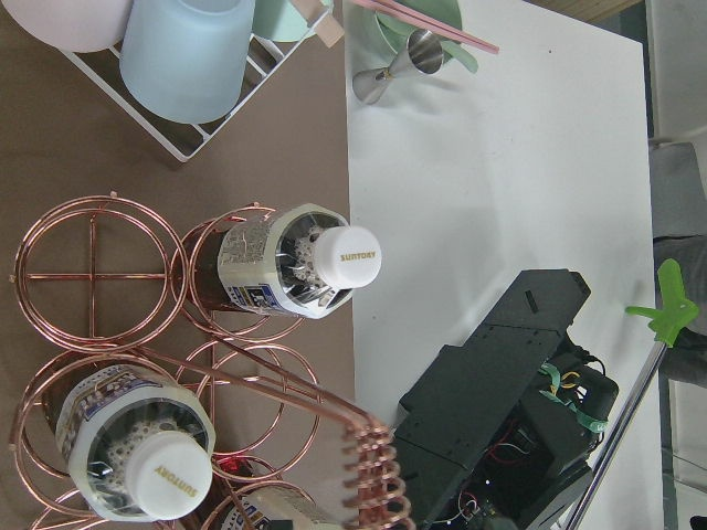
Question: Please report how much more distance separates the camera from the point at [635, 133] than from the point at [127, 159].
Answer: 20.3 inches.

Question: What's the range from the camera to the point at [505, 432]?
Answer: 22.9 inches.

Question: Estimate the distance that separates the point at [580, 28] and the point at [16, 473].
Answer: 37.3 inches.

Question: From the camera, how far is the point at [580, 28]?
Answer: 33.2 inches.

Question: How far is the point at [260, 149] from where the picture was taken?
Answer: 17.7 inches.

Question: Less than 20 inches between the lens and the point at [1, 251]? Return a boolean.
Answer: True

